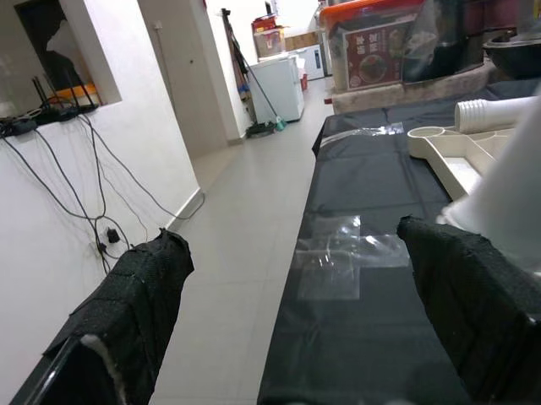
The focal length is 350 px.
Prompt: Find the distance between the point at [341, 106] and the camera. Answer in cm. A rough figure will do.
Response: 118cm

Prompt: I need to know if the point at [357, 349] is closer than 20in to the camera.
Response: yes

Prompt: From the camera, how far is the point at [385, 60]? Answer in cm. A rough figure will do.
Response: 113cm

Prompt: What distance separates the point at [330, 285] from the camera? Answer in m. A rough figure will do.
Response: 0.32m

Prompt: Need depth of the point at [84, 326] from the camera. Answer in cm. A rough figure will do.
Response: 6cm

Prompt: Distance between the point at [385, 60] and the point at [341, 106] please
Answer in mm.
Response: 200mm

